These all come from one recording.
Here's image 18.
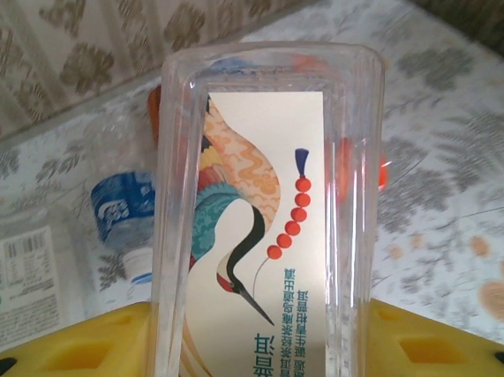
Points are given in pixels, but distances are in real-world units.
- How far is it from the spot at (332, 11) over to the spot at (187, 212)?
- 0.581 m
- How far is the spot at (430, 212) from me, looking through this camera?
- 0.374 m
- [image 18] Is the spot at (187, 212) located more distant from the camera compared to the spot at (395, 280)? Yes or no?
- no
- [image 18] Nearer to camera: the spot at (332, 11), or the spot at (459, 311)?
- the spot at (459, 311)
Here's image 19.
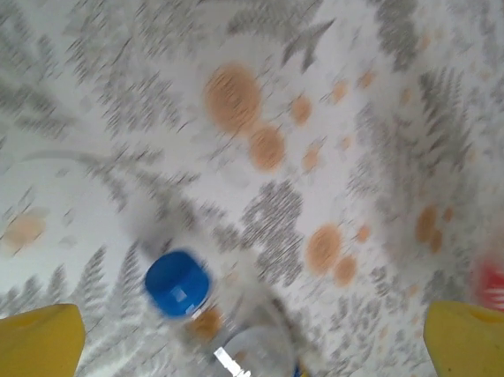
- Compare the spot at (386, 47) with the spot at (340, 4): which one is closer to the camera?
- the spot at (340, 4)
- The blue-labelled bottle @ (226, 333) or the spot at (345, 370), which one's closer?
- the blue-labelled bottle @ (226, 333)
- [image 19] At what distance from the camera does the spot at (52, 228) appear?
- 0.160 m
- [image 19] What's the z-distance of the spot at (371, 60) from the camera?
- 0.284 m
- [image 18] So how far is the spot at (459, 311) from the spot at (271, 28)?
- 0.440 m
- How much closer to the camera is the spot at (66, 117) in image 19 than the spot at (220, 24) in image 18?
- 0.352 m
